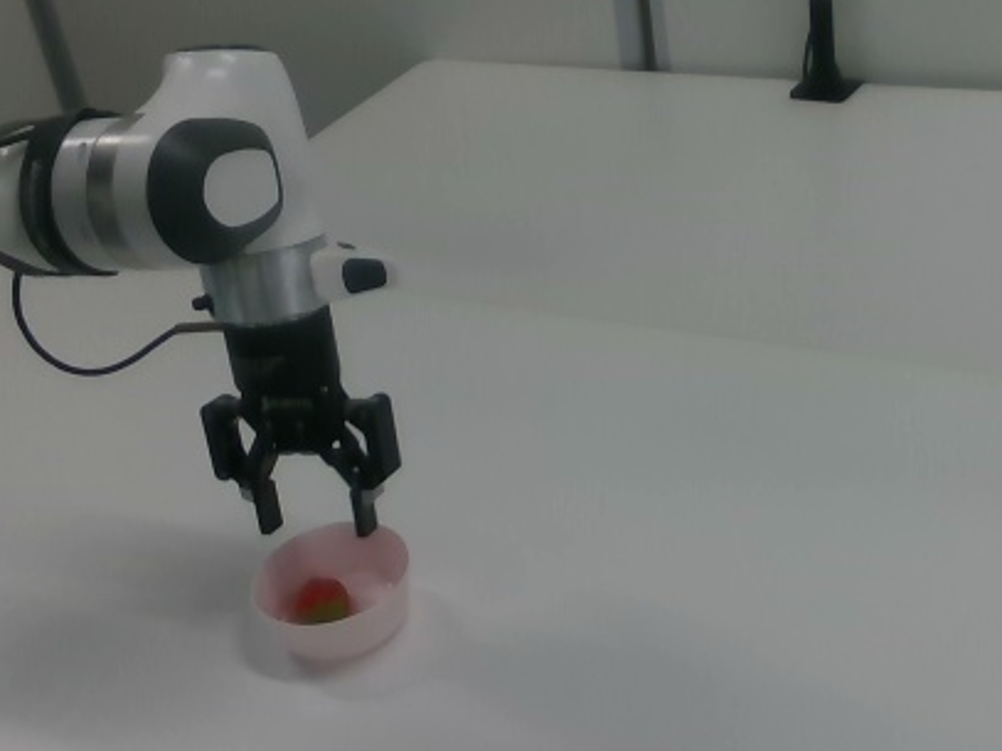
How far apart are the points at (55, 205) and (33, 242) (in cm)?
3.5
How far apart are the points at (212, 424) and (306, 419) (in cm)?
8.2
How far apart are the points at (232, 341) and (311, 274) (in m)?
0.074
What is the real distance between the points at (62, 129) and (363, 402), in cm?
26.5
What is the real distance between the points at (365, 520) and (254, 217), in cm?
25.0
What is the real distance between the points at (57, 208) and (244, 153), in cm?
11.7
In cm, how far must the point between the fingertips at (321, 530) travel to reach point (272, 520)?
3.9
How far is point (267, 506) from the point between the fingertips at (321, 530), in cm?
4.4
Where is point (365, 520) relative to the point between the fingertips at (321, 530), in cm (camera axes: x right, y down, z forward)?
3.7, -0.9, -2.5
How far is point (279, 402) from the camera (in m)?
1.061
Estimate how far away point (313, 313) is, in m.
1.054
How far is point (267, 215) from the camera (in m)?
0.960
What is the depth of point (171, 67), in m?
0.959
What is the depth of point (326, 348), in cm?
104.3
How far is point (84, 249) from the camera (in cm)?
92.5
